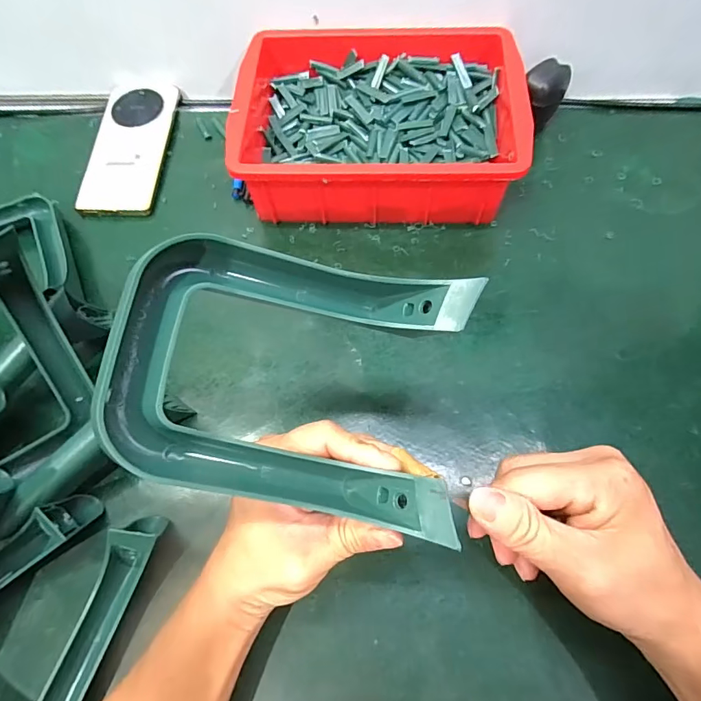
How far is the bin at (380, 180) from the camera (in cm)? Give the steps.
Edges: (225, 128), (534, 128)
Real span across the line of sight ~ 29.0 cm
Span in the image = 534 - 225 = 309 px
Focal length ~ 440 px
Distance from the camera = focal length * real span / span in the image = 440 * 29.0 / 309 = 41.3 cm
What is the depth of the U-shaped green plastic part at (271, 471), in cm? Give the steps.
Edges: (96, 429), (445, 484)
Real span across the line of sight ~ 17.5 cm
Span in the image = sqrt((445 - 96)**2 + (484 - 429)**2) = 353 px
Distance from the camera = focal length * real span / span in the image = 440 * 17.5 / 353 = 21.8 cm
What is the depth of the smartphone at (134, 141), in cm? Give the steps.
Edges: (144, 83), (110, 214)
Real span across the line of sight ~ 13.9 cm
Span in the image = sqrt((144 - 110)**2 + (214 - 83)**2) = 135 px
Distance from the camera = focal length * real span / span in the image = 440 * 13.9 / 135 = 45.3 cm
